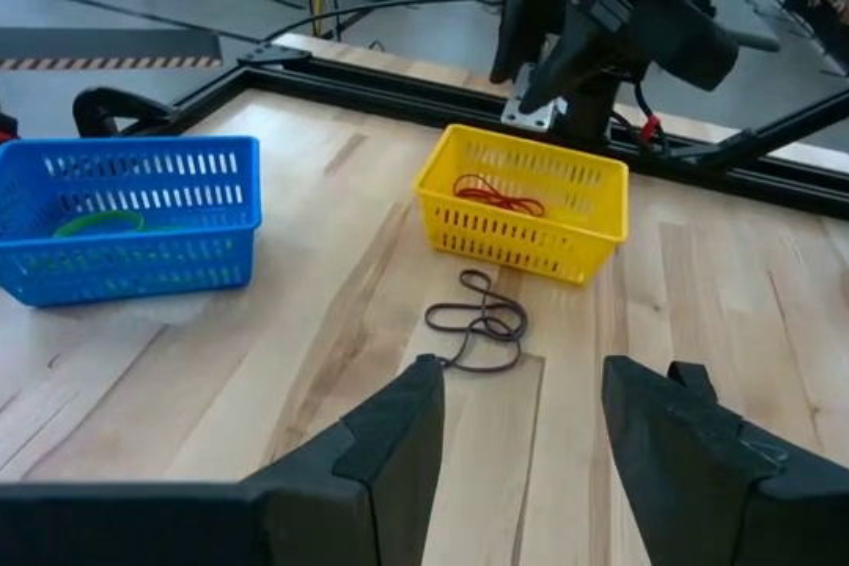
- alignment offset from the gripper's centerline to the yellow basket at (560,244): right by 1.8 inches; down by 1.5 inches
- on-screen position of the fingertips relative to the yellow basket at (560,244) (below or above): below
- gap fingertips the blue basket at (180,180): 14.1 inches
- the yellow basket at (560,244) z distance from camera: 14.0 inches
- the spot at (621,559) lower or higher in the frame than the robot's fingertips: lower
